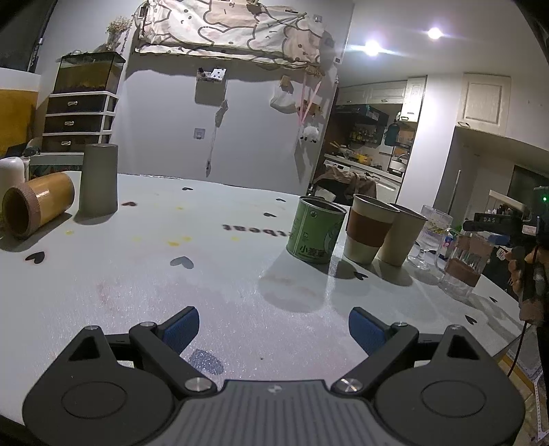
Operator: Measuring x from the photo's centre, increasing to the right, is the tan cup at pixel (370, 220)'s horizontal error positive or negative?
Robot: Positive.
Operator: In a mirror-image copy of this photo, is the grey tumbler to the right or left of the tan cup?
Robot: Right.
Operator: Suppose the image is mirrored across its horizontal midline. Is the grey tumbler then right or left of centre?
Robot: Left.
